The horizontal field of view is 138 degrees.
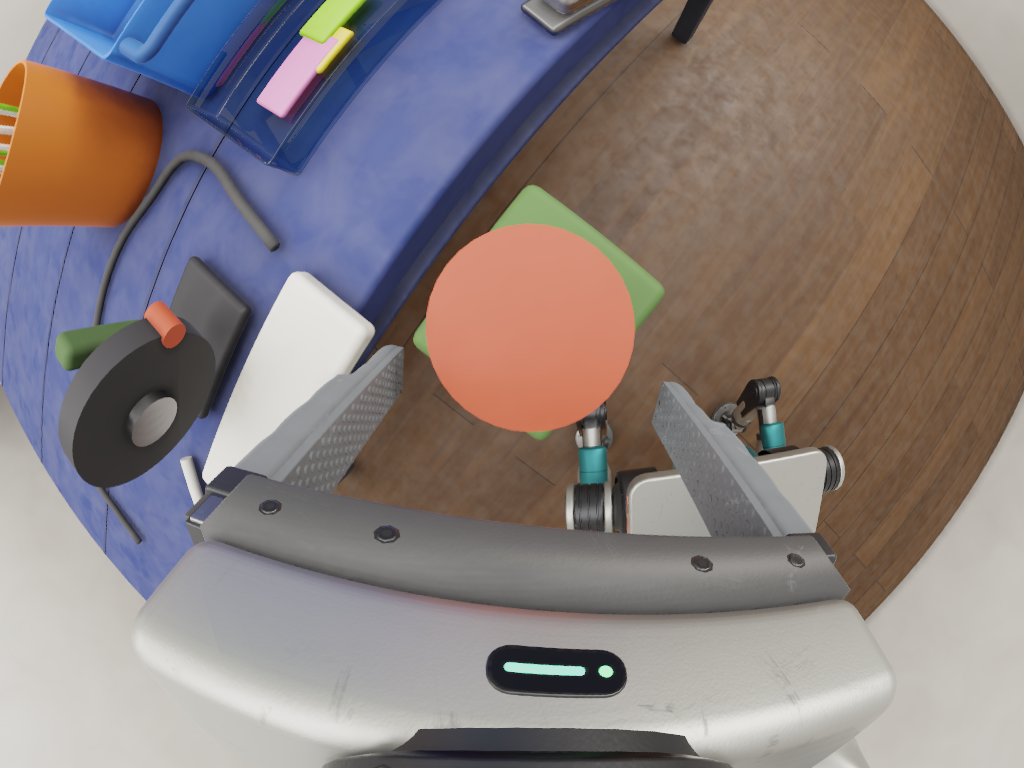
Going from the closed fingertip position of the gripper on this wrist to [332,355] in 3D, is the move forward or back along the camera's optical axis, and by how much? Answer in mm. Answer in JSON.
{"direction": "forward", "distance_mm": 112}

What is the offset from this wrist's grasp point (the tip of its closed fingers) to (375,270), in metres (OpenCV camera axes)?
(-0.123, -0.095, 0.122)

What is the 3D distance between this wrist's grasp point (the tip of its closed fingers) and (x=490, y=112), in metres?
0.237

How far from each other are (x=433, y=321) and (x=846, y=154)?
1407 millimetres

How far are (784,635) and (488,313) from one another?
0.148 metres

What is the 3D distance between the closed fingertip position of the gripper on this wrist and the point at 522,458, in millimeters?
958

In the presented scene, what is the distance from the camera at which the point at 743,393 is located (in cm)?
89.7

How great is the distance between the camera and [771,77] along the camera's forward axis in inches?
32.97

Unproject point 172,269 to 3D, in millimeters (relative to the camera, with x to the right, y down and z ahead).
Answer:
(-369, -124, 346)

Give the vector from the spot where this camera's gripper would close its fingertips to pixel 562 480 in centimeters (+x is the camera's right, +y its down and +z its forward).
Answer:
(13.0, 26.6, 94.1)

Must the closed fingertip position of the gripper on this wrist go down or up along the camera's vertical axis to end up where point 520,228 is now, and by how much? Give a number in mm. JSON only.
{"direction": "up", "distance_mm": 63}

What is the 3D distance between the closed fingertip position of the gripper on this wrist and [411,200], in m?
0.205

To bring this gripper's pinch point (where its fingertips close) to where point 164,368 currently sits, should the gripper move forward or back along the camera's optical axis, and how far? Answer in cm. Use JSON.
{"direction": "forward", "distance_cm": 2.2}

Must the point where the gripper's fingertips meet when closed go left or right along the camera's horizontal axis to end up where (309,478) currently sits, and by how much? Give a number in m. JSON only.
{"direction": "left", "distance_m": 0.067}

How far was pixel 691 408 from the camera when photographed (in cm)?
17.2

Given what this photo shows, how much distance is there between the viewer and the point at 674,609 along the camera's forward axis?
2.38 inches

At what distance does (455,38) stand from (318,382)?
1.050ft

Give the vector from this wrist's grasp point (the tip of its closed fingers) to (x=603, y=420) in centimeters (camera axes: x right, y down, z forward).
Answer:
(18.2, 7.5, 66.5)

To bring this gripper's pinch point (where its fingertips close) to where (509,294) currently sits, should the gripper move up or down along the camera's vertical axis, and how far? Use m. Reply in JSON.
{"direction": "up", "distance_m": 0.037}

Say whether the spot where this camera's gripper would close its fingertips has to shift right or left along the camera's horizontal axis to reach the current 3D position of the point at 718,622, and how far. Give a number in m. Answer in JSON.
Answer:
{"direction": "right", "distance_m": 0.024}
